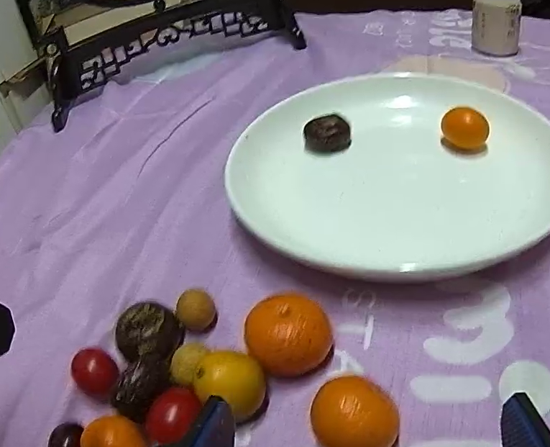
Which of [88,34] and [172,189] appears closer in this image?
[172,189]

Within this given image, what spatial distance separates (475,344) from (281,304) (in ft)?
0.34

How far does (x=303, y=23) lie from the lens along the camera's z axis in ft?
2.29

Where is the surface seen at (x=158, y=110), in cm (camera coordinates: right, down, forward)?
(-15.0, -14.2, 53.3)

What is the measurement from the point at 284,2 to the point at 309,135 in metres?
0.35

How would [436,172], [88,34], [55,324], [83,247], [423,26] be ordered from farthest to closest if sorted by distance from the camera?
[88,34], [423,26], [83,247], [436,172], [55,324]

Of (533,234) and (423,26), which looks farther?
(423,26)

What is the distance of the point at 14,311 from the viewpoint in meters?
0.31

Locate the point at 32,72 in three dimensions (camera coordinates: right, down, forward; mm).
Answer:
(-934, -584, 1421)

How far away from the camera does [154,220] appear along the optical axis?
34.9 centimetres

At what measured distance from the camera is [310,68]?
53.6cm

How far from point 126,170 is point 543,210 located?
36.5cm

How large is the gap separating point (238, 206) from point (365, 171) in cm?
10.9

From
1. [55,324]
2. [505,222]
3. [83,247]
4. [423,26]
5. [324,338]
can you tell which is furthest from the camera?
[423,26]

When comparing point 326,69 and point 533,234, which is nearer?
point 533,234

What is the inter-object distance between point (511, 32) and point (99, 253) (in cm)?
53.1

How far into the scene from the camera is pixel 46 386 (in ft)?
0.82

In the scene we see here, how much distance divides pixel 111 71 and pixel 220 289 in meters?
0.52

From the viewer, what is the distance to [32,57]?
56.21 inches

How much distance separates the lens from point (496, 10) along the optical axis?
18.21 inches

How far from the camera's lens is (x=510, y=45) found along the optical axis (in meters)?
0.49

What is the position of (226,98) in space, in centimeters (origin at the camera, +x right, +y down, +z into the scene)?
(-6.1, -14.5, 50.4)

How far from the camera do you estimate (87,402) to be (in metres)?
0.23
